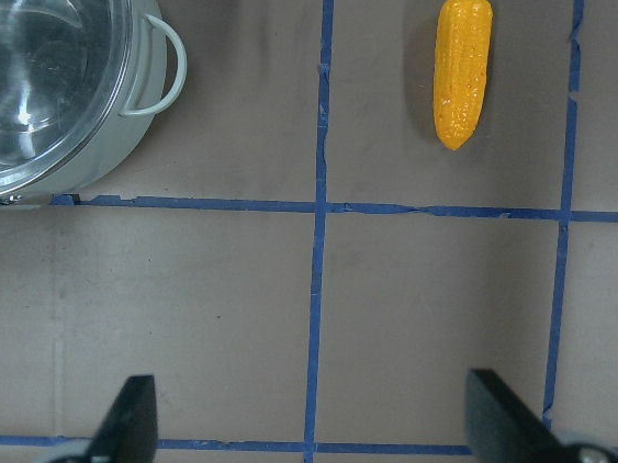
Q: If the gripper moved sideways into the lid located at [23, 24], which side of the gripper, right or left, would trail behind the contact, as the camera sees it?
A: Right
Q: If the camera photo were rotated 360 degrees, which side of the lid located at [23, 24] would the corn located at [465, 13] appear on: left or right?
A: Right
